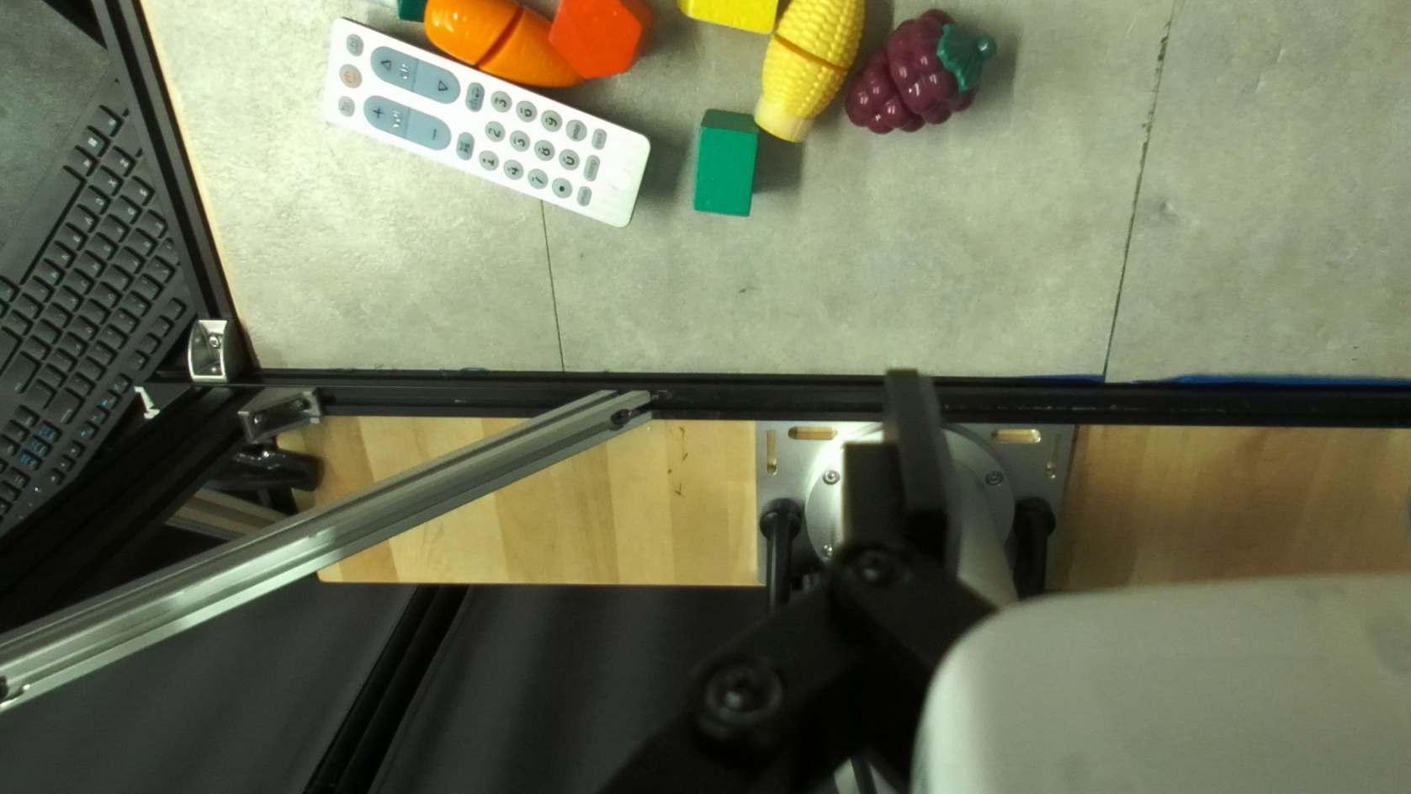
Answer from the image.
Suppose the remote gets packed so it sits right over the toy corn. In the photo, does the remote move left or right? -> right
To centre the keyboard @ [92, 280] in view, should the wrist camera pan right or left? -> left
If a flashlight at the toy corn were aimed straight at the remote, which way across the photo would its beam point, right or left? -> left
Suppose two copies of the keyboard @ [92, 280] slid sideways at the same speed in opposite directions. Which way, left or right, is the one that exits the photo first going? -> left
